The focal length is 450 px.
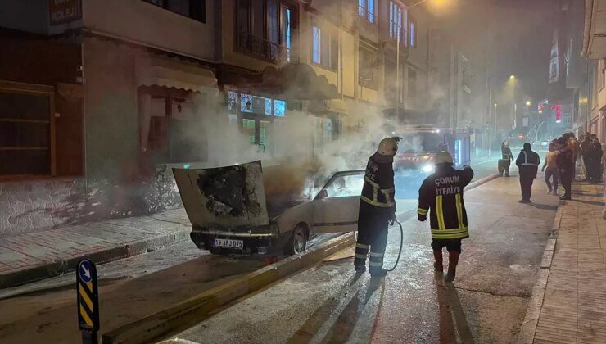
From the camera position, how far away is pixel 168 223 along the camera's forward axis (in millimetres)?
9367

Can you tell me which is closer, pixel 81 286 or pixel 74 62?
pixel 81 286

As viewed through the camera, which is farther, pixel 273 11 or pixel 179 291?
pixel 273 11

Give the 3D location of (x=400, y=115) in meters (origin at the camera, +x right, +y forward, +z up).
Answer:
(5.24, 24.28, 3.05)

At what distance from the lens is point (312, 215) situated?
23.4ft

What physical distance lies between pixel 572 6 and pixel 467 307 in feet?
101

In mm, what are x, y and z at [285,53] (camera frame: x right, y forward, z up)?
(-584, 15047, 3926)

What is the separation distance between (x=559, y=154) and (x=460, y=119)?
28.4 meters

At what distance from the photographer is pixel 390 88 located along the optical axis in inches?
936

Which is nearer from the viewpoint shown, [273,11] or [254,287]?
[254,287]

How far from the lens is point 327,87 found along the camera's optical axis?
13805 mm

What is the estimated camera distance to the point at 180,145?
1138 centimetres

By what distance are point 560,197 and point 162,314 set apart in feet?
37.6

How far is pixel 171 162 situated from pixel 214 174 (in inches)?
211

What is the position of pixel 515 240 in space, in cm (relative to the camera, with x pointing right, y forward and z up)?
(364, 776, -117)

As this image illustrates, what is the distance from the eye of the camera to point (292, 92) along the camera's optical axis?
13.8 meters

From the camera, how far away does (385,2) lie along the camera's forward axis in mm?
22516

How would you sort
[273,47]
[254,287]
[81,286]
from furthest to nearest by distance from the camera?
[273,47], [254,287], [81,286]

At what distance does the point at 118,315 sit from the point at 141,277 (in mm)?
1506

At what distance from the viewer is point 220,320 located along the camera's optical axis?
4414 millimetres

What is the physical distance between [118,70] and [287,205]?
17.7 ft

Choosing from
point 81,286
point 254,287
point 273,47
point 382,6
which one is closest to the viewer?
point 81,286

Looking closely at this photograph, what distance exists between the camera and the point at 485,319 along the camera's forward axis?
4355mm
